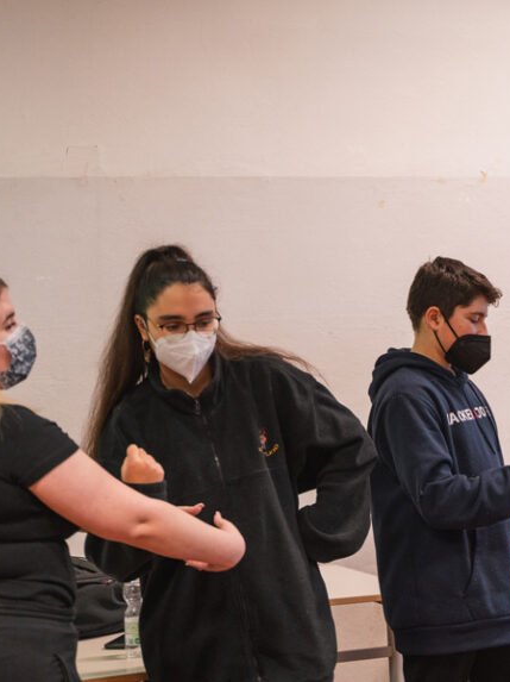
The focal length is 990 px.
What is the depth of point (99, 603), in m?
2.912
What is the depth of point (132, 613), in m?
2.725
